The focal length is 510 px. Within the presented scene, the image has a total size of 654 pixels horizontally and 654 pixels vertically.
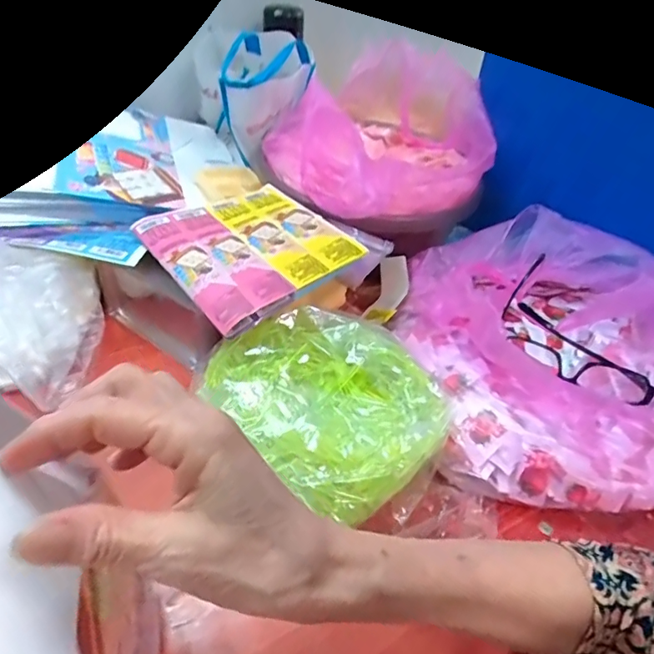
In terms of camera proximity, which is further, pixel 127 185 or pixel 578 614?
pixel 127 185

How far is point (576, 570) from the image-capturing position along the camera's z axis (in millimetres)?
263

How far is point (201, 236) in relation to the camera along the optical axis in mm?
503

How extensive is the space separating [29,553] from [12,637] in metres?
0.03

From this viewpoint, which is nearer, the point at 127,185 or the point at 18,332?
the point at 18,332

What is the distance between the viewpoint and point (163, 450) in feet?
0.60

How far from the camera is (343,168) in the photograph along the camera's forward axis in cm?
55.6

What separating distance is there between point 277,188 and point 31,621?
49.8 centimetres

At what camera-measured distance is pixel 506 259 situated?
582 mm

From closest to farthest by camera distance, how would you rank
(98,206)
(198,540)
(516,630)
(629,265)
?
1. (198,540)
2. (516,630)
3. (629,265)
4. (98,206)

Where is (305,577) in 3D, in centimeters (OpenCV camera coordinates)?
(-0.8, 9.1, 18.4)

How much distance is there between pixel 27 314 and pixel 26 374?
2.22 inches

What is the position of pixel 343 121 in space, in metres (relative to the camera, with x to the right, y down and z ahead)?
(0.018, -0.229, 0.566)

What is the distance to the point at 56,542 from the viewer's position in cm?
17.0

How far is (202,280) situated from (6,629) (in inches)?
12.70

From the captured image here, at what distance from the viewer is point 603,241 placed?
519 mm

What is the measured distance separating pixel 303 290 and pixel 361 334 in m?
0.07

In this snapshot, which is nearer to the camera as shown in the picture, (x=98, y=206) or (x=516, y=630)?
(x=516, y=630)

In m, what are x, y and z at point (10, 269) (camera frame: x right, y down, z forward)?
(-0.279, -0.051, 0.448)

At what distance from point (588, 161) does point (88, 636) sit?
1.510 feet

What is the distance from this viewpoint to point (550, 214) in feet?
1.89

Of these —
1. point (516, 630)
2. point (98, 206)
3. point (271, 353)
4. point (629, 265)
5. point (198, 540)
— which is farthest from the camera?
point (98, 206)

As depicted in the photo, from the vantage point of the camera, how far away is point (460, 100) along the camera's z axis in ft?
2.15
